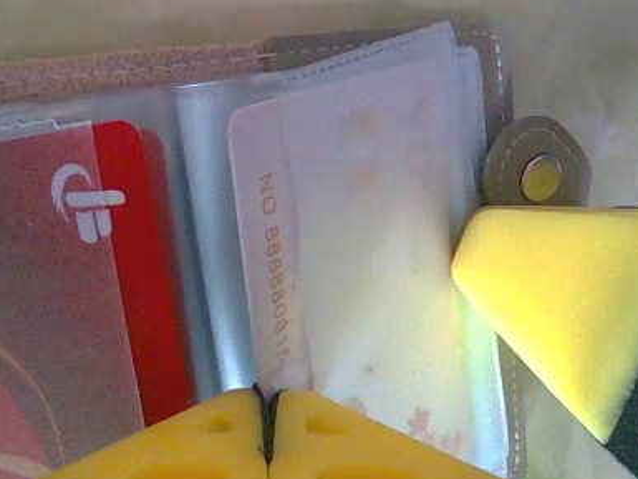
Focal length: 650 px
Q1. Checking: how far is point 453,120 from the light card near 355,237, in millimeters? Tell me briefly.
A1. Straight-line distance, point 453,120 to the light card near 355,237: 33 millimeters.

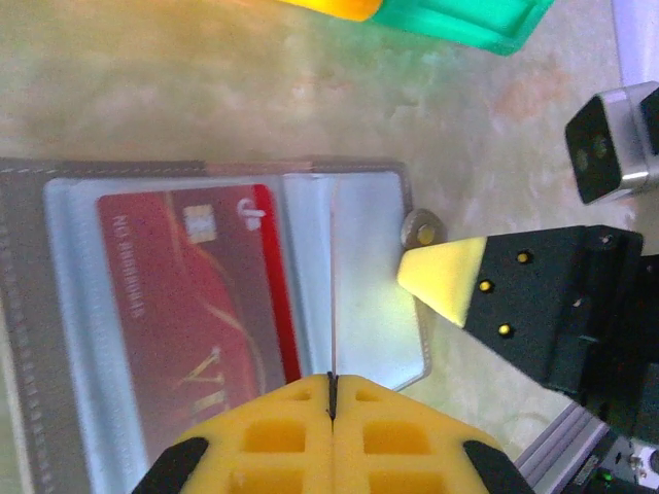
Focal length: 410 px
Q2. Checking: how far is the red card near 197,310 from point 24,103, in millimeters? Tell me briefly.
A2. Straight-line distance, the red card near 197,310 to point 24,103: 71 millimeters.

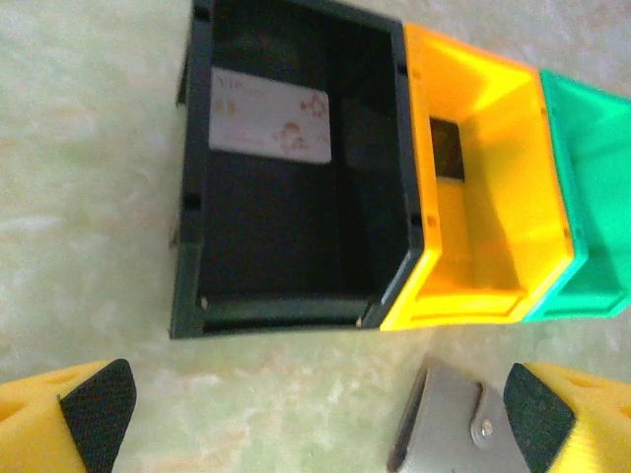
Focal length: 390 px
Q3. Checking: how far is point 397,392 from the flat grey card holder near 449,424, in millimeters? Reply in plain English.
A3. Straight-line distance, point 397,392 to the flat grey card holder near 449,424: 37 millimeters.

